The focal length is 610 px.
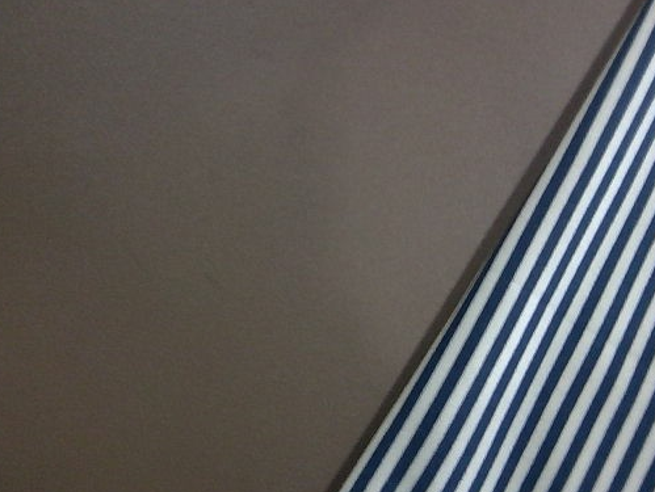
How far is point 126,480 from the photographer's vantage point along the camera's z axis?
15.2cm

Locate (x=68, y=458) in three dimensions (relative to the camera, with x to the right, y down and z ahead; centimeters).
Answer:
(-6.6, 5.4, 15.3)

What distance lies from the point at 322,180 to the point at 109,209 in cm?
5.8

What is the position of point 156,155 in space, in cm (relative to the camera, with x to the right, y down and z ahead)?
(-4.7, -2.5, 16.9)

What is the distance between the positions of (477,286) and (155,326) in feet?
0.280

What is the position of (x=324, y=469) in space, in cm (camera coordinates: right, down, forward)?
(-0.1, 5.6, 15.3)

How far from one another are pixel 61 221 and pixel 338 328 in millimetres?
81

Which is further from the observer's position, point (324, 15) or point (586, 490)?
point (324, 15)

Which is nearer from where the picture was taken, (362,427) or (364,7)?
(362,427)

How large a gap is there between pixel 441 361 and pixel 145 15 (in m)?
0.128

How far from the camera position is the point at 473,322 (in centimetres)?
16.0

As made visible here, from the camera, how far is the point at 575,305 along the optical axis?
16.1cm

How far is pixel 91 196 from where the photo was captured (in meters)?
0.166

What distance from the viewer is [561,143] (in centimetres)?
17.0

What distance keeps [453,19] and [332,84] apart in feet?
0.132

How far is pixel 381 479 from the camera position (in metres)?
0.152

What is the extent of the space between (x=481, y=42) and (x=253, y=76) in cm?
6.5

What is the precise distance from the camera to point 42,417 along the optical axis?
0.155m

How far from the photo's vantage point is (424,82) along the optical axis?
0.174 m

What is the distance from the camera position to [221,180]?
168 millimetres
